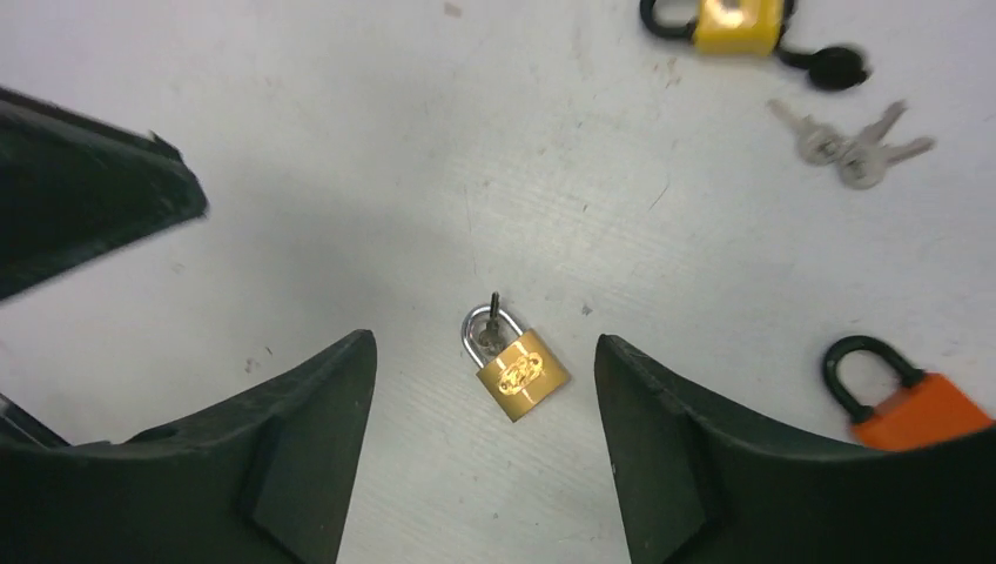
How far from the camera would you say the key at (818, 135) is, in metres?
0.236 metres
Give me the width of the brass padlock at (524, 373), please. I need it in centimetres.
3.6 centimetres
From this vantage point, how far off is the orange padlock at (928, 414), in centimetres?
20.0 centimetres
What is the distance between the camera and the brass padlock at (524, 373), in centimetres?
24.9 centimetres
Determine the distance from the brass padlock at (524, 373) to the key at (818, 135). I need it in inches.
7.0 inches
